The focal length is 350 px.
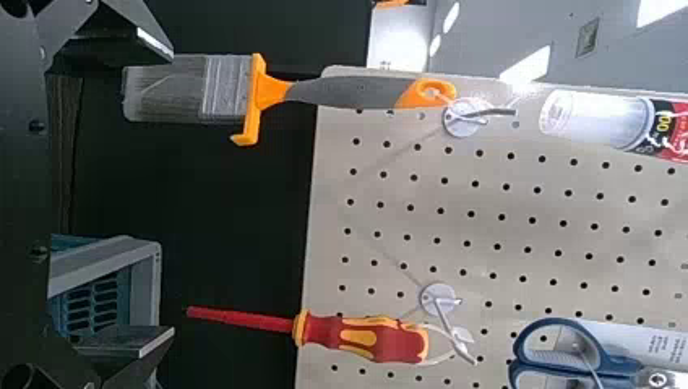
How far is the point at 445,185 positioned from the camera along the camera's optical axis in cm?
33.3

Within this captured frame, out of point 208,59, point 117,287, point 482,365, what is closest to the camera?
point 208,59

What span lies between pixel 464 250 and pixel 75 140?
416 millimetres

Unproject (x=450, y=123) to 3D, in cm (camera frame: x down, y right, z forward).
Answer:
(-6.9, 9.6, 32.5)

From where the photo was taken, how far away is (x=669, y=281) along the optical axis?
1.082 feet

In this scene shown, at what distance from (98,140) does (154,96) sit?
17.6 centimetres

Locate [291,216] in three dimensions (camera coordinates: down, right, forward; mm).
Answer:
(18, -57, 365)

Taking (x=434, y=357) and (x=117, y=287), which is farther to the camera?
(x=434, y=357)

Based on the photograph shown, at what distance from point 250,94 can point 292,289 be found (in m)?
0.214

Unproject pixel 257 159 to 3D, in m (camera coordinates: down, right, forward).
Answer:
(-0.040, -0.091, 0.361)

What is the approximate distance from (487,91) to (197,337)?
15.40 inches

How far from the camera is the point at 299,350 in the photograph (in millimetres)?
361

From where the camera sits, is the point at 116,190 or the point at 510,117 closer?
the point at 510,117

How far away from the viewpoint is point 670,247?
0.326m

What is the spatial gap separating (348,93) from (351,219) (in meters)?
0.140

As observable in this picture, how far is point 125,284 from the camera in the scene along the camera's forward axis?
0.913 feet

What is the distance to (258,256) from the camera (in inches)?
14.60

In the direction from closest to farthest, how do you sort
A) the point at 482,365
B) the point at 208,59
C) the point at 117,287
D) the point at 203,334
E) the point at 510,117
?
the point at 208,59 < the point at 117,287 < the point at 510,117 < the point at 482,365 < the point at 203,334

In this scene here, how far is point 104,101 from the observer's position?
0.365 m

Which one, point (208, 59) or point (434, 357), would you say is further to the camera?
point (434, 357)

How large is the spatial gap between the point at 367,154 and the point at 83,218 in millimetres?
311

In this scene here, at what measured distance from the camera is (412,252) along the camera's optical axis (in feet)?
1.122

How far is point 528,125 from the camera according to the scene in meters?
0.322
